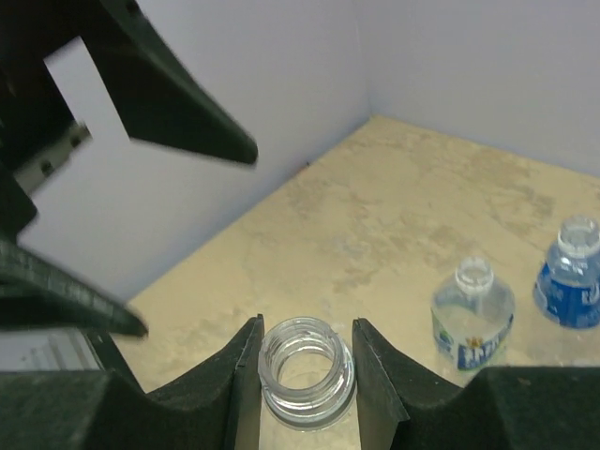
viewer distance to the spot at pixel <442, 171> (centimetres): 73.4
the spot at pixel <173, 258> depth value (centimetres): 77.6
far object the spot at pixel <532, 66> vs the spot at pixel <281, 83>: spot at pixel <281, 83>
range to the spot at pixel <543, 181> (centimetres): 64.7
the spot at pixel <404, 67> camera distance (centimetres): 79.8
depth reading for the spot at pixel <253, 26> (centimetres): 69.3
